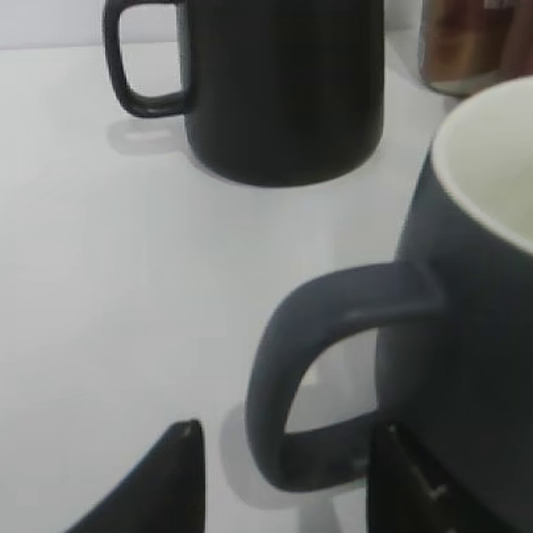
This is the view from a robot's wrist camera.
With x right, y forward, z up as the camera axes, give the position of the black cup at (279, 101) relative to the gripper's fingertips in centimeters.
(0.1, 12.8, 10.5)
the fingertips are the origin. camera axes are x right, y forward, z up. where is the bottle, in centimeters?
(9.0, 19.1, 15.6)
